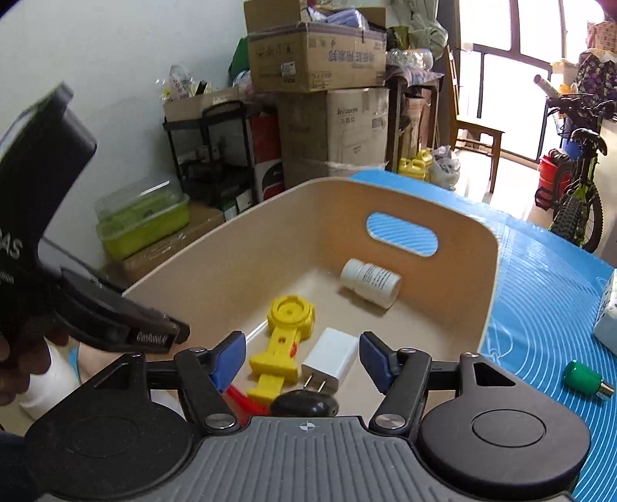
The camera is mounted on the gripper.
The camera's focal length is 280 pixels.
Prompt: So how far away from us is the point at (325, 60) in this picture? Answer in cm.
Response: 69.8

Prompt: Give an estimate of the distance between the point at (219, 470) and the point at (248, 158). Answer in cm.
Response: 111.2

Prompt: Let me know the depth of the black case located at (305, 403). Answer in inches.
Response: 6.4

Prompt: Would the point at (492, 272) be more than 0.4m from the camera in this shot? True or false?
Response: false

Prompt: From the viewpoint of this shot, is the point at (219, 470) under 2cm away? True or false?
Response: false

